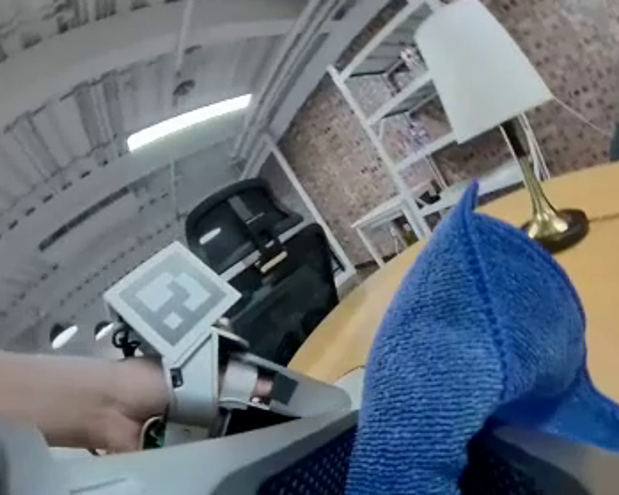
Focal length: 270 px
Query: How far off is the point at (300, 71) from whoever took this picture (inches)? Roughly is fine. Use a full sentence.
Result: From where the picture was taken, the point at (300, 71) is about 120 in away.
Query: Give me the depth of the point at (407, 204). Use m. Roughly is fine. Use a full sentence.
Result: The range from the camera to the point at (407, 204) is 2.20 m.
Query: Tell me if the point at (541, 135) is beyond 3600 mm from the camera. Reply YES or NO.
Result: NO.
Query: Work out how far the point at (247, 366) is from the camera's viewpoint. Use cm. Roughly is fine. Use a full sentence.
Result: The point at (247, 366) lies at roughly 18 cm from the camera.
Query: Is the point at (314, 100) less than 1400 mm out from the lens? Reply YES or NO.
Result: NO.
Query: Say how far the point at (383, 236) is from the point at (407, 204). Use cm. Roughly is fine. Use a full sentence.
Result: A straight line from the point at (383, 236) to the point at (407, 204) would be 112 cm long.
